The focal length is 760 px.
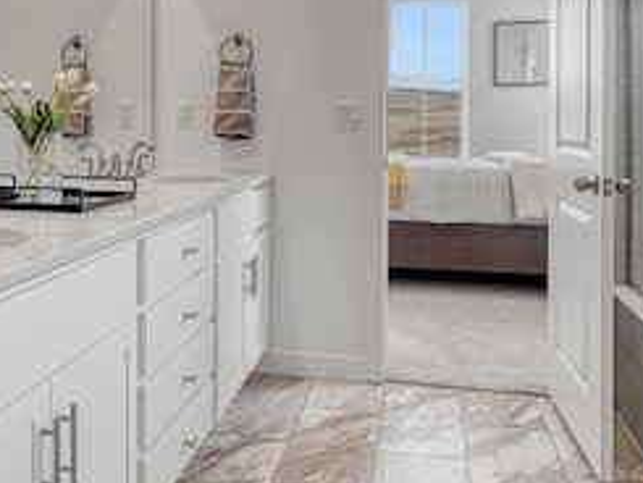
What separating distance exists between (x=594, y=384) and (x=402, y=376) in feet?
3.14

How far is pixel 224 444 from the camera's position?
2556 millimetres

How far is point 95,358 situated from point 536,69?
6.23 m

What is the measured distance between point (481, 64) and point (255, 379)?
483cm

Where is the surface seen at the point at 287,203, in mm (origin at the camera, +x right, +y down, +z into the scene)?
(-146, -166, 3097)

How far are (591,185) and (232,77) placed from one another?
56.0 inches

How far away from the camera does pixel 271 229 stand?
312 centimetres

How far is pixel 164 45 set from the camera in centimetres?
309

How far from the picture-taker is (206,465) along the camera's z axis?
7.89 ft

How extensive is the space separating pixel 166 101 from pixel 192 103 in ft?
0.39

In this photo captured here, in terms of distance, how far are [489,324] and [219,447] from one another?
6.07 ft

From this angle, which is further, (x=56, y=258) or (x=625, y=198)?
(x=625, y=198)

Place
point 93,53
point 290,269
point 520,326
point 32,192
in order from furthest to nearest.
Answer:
point 520,326, point 290,269, point 93,53, point 32,192

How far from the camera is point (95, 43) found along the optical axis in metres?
2.63

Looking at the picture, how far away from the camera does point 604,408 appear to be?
7.73ft

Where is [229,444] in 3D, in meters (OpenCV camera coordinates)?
(-0.31, 0.63, 2.56)

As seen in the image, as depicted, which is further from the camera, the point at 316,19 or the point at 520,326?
the point at 520,326

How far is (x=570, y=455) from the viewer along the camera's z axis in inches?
102

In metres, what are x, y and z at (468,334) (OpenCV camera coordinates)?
(0.68, 0.41, 3.79)

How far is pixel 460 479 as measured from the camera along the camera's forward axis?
240 centimetres

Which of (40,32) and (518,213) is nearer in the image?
(40,32)

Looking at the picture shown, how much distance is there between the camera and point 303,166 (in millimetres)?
3060

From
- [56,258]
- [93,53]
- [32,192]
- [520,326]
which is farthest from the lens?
[520,326]
